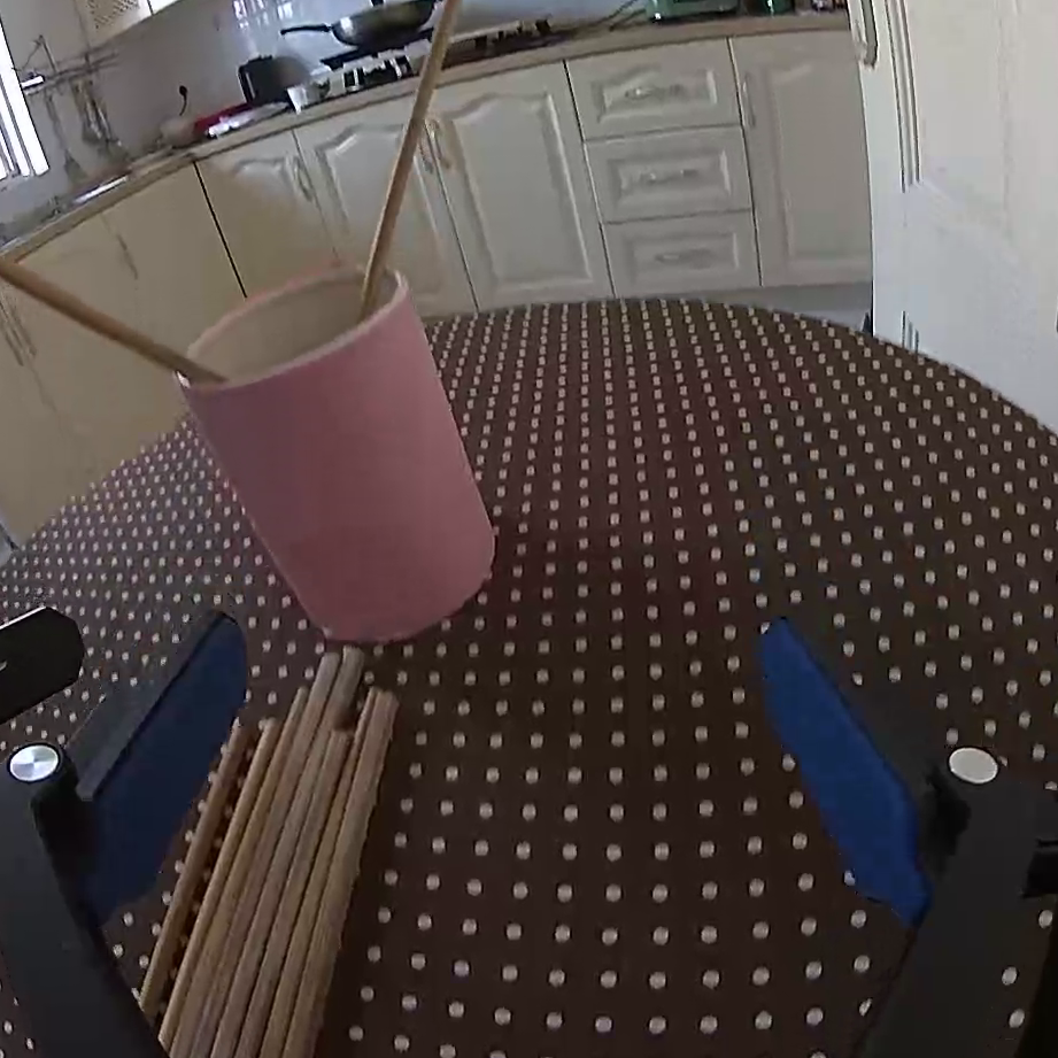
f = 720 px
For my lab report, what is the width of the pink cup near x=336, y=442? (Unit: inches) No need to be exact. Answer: Maybe 3 in.
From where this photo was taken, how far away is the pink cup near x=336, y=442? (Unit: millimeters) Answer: 195 mm or so.
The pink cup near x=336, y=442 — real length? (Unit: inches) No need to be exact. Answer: Approximately 5 in.
